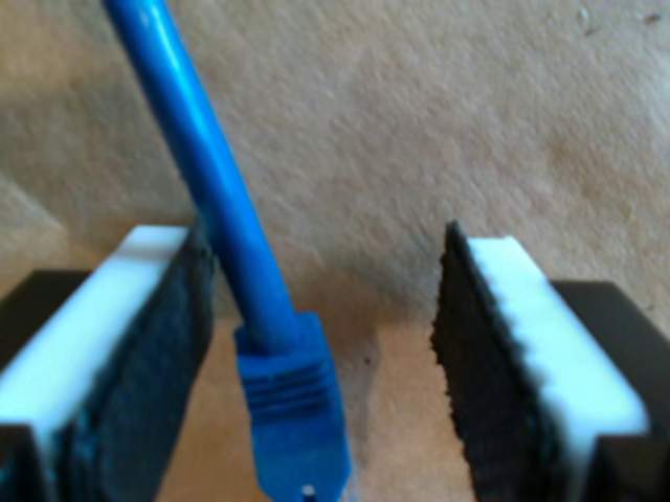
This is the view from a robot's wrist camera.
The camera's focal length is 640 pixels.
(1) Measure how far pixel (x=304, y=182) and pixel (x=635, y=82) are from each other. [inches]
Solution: Roughly 2.0 inches
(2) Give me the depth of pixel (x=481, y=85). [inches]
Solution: Roughly 3.6 inches
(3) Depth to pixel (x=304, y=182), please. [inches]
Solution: Roughly 3.7 inches
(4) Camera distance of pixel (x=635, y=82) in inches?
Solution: Roughly 3.6 inches
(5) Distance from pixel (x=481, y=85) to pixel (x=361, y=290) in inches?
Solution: Roughly 1.4 inches
